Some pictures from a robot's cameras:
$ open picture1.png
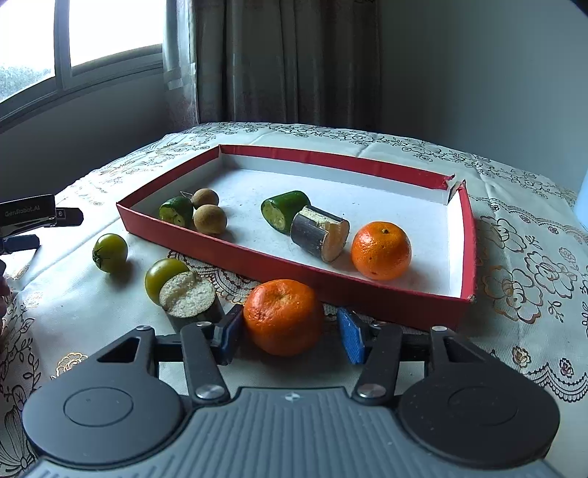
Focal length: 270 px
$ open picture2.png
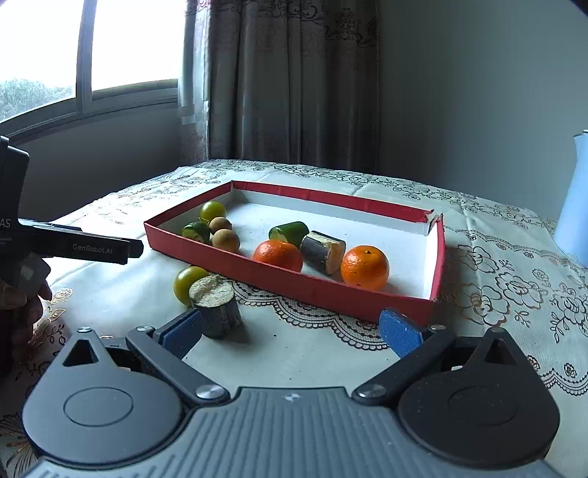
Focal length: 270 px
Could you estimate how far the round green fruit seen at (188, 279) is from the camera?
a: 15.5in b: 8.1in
b
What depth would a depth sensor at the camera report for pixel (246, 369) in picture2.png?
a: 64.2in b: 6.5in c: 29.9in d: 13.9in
b
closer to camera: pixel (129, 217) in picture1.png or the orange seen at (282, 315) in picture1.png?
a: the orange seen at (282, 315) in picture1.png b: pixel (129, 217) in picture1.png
a
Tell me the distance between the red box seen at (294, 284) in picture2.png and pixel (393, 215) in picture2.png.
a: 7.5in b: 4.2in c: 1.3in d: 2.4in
a
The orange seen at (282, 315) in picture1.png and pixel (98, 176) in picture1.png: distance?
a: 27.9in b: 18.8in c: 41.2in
b
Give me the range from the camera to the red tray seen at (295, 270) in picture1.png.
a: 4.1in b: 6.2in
b
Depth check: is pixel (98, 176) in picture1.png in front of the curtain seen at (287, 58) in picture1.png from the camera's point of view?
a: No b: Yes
b
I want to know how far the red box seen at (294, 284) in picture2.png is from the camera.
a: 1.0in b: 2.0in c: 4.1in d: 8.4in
d
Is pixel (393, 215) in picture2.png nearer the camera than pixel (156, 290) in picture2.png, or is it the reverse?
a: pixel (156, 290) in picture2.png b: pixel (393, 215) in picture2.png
a
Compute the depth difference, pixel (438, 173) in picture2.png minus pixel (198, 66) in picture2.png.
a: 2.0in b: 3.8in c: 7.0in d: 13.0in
d
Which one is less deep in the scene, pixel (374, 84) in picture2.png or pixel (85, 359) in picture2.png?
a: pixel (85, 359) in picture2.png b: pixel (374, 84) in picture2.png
a
